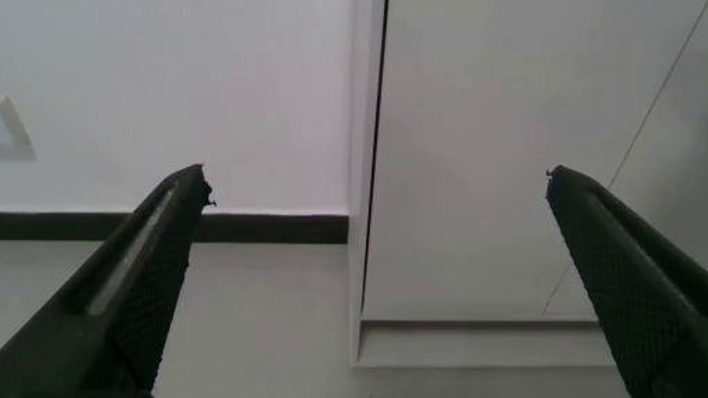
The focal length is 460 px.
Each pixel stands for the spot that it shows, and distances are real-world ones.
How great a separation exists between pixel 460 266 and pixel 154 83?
53.4 centimetres

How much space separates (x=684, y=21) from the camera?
0.395m

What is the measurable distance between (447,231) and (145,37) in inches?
20.21

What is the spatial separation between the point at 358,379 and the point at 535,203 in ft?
1.332

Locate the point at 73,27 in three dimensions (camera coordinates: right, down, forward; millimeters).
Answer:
(-409, -250, 644)

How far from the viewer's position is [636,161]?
48.5 cm

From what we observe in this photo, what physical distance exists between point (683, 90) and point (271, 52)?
20.28 inches

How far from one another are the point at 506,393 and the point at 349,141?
481mm

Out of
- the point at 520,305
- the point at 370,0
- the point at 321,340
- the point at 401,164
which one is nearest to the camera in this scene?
the point at 370,0

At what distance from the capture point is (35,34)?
0.646 m

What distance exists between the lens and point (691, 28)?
0.400 metres

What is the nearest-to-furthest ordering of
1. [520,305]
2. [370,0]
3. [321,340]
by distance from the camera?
[370,0] < [520,305] < [321,340]

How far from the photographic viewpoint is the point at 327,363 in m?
0.743

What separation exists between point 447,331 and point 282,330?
277 mm

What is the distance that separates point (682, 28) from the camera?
1.310 ft

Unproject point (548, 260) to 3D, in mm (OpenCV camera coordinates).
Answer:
(245, 78, 586)

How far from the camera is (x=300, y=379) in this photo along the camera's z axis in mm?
723

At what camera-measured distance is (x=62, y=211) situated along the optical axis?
840 mm

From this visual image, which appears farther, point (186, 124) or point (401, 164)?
point (186, 124)

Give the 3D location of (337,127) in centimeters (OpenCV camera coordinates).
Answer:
(-3.1, -12.0, 76.5)

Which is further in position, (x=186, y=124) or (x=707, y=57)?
(x=186, y=124)

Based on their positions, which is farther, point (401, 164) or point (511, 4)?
point (401, 164)

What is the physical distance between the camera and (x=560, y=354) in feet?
2.517
